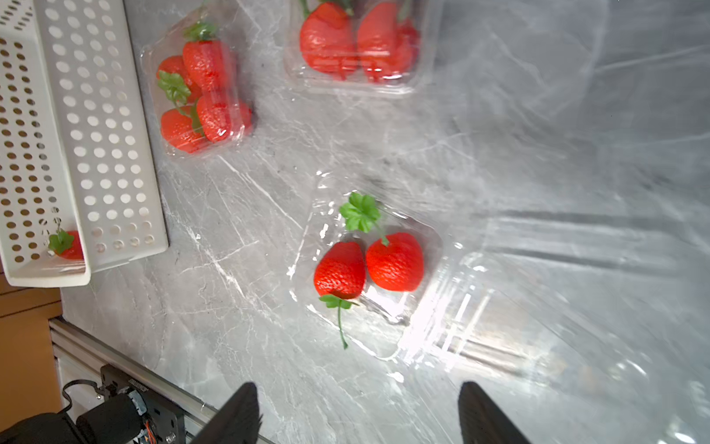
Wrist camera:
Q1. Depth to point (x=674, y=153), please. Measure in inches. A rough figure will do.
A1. 6 inches

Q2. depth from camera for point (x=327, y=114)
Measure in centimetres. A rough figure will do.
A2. 23 centimetres

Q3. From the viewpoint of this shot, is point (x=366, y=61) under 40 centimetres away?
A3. yes

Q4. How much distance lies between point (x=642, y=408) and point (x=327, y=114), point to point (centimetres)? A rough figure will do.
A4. 27 centimetres

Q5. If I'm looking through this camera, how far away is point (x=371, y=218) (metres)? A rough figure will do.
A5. 0.21 metres

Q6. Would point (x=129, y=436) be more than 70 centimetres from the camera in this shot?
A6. no

